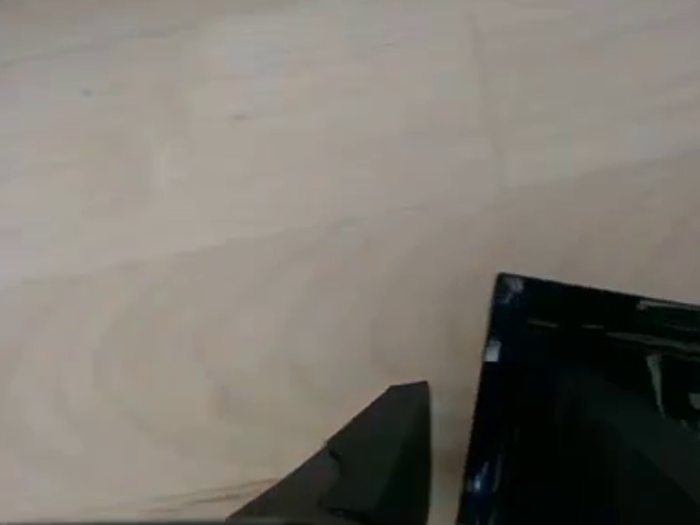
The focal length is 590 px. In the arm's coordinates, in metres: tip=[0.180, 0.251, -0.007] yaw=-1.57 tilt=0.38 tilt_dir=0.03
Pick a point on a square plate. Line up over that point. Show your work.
Square plate: pixel (530, 413)
Going straight down, the gripper lands at: (488, 390)
Offset right in the image ≈ 0.005 m
Offset up in the image ≈ -0.001 m
Image right, in the arm's axes = (cos(yaw), sin(yaw)) = (cos(-1.57), sin(-1.57)) = (0.001, -1.000)
Image up, in the arm's axes = (-sin(yaw), cos(yaw)) = (1.000, 0.001)
Move = offset right × image right + offset up × image up = 0.005 × (0.001, -1.000) + (-0.001) × (1.000, 0.001) = (-0.001, -0.005) m
New position = tip + move = (0.180, 0.251) + (-0.001, -0.005) = (0.179, 0.246) m
Length of the move = √((-0.001)² + (-0.005)²) = 0.005 m
Already lined up (within 0.02 m)? 0.005 < 0.02, so yes
